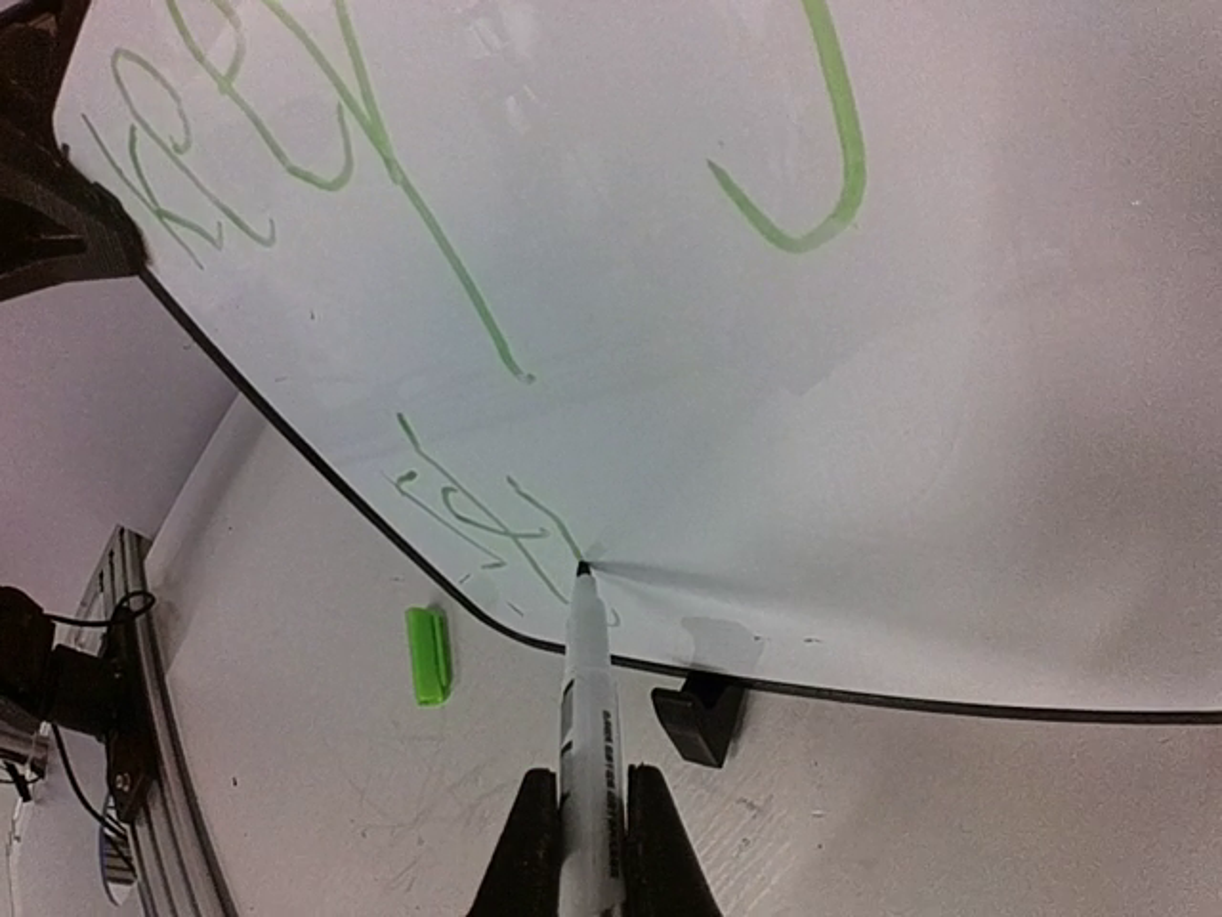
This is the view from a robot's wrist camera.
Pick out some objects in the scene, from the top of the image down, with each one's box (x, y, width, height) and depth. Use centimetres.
1. whiteboard: [55, 0, 1167, 711]; 6.9 cm
2. green marker cap: [407, 608, 46, 99]; 25.7 cm

